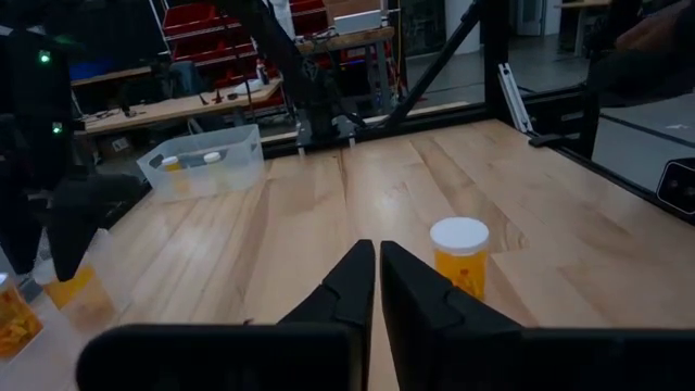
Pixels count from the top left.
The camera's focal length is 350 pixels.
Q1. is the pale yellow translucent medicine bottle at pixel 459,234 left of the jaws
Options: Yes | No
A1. No

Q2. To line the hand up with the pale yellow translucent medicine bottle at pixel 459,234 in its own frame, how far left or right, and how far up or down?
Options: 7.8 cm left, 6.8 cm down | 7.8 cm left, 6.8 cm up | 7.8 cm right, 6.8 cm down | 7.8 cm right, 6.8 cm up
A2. 7.8 cm right, 6.8 cm down

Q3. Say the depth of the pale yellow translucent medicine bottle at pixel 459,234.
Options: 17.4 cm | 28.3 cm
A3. 28.3 cm

